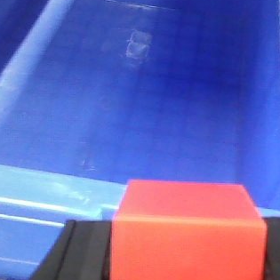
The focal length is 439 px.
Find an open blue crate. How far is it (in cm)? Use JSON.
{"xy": [4, 182], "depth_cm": 23.6}
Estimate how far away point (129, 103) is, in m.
0.528
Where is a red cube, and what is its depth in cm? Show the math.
Pixel: (187, 272)
Opposite edges: (110, 267), (262, 272)
Apparent size = √((262 − 110)² + (272 − 267)²) = 152 px
Real size ≈ 3.2 cm
Depth = focal length × real size / apparent size = 439 × 3.2 / 152 = 9.2 cm
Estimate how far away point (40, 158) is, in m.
0.459
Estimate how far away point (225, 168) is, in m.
0.472
